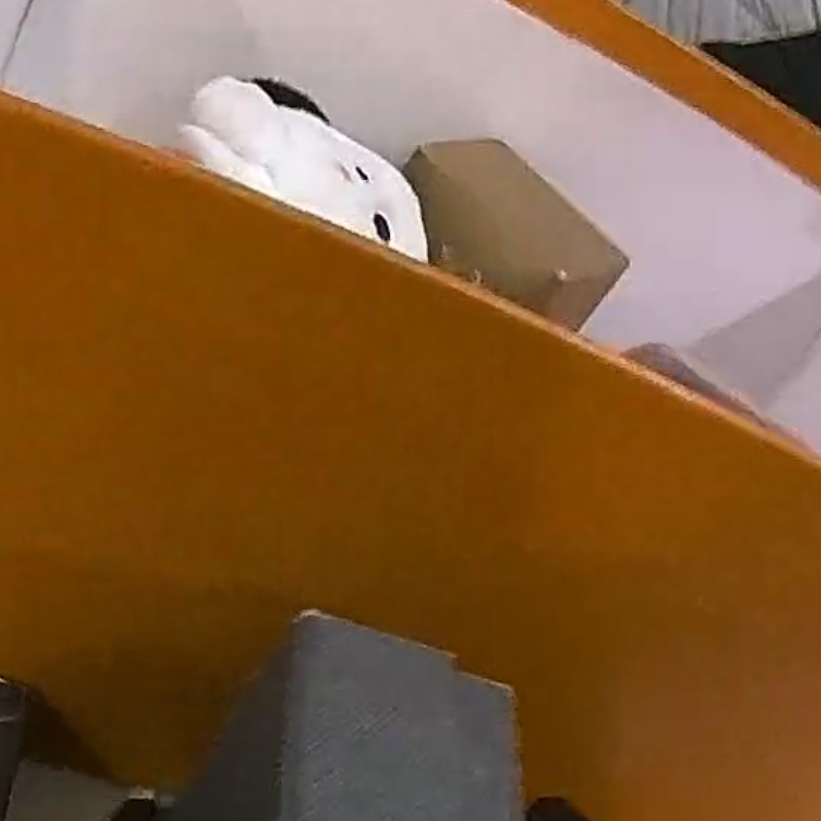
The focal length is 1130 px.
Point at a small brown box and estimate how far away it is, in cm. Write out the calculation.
Location: (504, 226)
Opposite edges: (413, 156), (597, 308)
Apparent size = √((597 - 413)² + (308 - 156)²) = 239 px
Actual size ≈ 6.5 cm
Distance = focal length · actual size / apparent size = 1130 · 6.5 / 239 = 30.7 cm
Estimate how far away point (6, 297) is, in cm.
12.2
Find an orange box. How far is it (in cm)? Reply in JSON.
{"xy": [203, 481], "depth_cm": 14.3}
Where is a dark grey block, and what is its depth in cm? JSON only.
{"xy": [354, 782], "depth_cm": 12.7}
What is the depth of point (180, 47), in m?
0.299
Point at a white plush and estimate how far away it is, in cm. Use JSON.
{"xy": [309, 148], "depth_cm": 23.9}
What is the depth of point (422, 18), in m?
0.295
